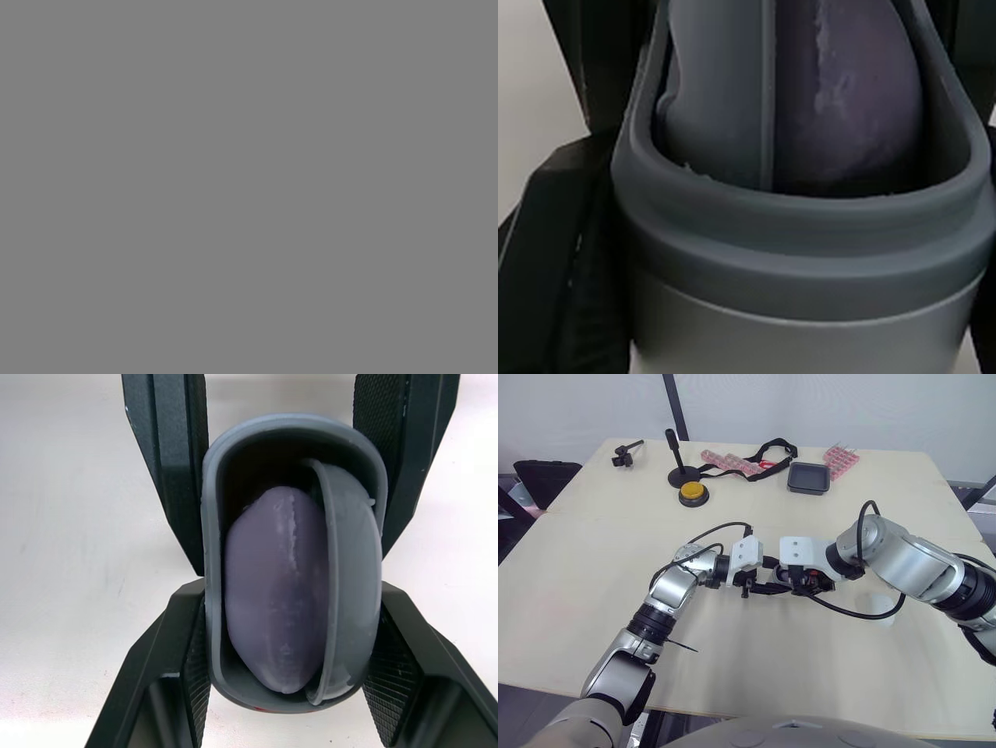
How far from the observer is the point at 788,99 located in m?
0.075

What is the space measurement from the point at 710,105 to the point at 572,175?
0.017 m

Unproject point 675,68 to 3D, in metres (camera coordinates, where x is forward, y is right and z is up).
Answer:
(0.081, -0.008, 0.013)

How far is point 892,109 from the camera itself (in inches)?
3.10

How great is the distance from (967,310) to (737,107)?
32mm

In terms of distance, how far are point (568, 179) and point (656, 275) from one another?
1.4cm

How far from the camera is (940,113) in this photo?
0.083 meters

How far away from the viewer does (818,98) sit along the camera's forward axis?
0.247ft

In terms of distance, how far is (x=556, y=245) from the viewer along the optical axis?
0.070 meters

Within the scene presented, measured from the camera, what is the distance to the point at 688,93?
2.98 inches

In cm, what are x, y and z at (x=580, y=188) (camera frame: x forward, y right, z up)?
(7.7, -1.7, 0.0)

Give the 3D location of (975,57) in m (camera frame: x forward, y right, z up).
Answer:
(0.103, 0.031, 0.018)

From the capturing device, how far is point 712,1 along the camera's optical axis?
0.077m

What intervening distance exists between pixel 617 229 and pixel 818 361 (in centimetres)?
2.4

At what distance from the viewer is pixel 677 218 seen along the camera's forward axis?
2.76 inches

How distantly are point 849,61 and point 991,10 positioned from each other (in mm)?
35

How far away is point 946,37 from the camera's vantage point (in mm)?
103
